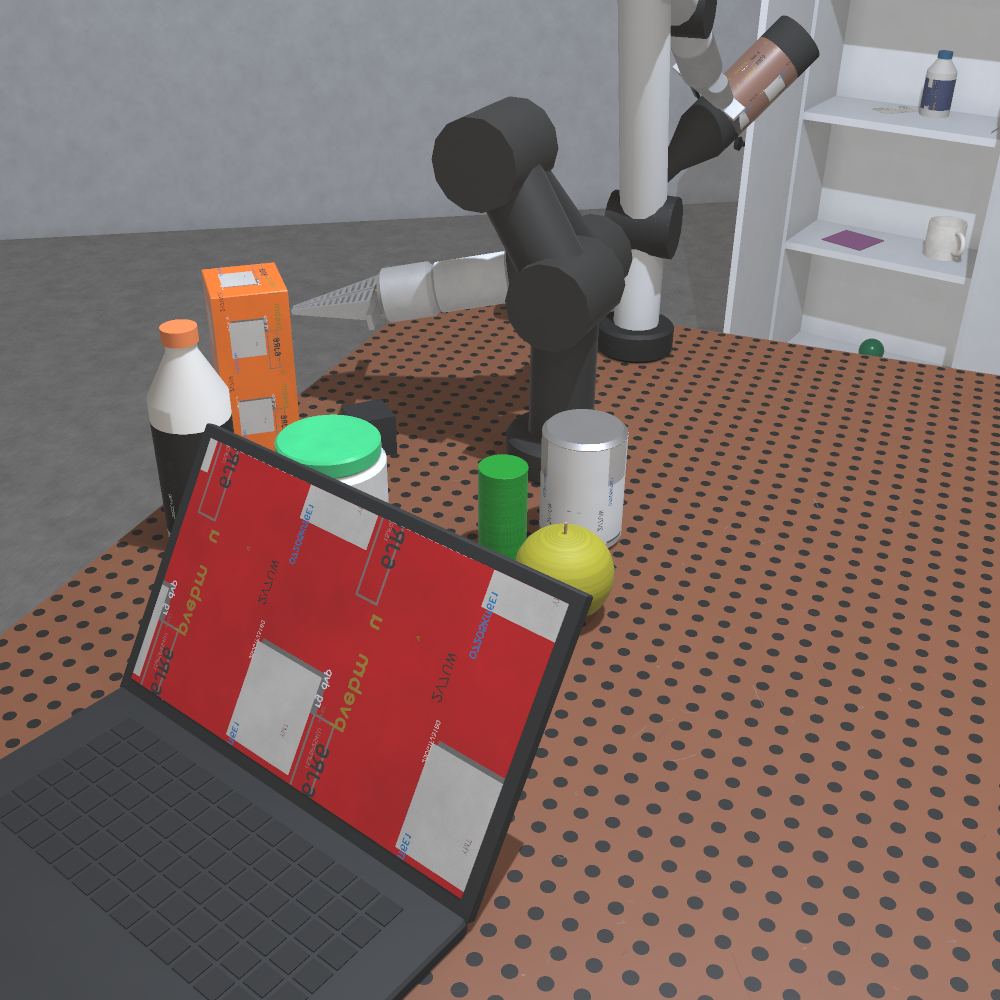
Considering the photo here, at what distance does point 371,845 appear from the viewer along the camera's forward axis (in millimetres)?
724

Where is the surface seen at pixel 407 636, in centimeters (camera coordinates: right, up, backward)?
(-5.7, -8.5, -72.6)

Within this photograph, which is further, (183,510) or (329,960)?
(183,510)

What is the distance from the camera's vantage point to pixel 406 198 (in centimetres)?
378.6

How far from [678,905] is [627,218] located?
821 millimetres

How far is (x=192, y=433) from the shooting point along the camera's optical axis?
965mm

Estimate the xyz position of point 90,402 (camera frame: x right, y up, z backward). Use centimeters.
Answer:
(-92.8, 22.1, -265.6)

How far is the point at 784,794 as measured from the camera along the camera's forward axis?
2.583ft

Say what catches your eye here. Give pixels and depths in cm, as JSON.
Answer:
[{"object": "cylinder", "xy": [502, 503], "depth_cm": 99.2}, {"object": "box", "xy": [253, 347], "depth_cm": 105.6}]

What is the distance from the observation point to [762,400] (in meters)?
1.300

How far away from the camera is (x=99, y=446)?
8.132 ft

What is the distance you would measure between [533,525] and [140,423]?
1.717 m

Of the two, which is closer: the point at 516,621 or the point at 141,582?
the point at 516,621

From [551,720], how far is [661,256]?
2.171 ft

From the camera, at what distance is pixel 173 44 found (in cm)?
342.0

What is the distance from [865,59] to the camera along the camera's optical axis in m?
2.633

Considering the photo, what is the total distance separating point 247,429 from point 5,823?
451 millimetres

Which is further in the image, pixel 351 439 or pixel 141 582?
pixel 141 582
